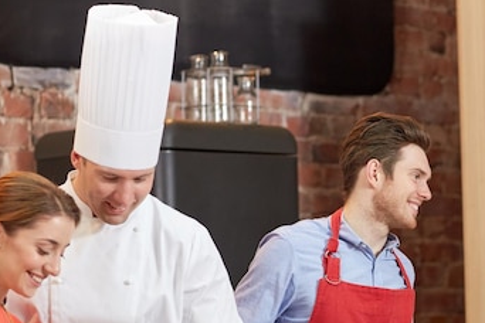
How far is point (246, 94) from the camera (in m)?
4.73
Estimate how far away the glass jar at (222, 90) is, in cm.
457.8
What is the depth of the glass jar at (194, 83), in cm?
461.7
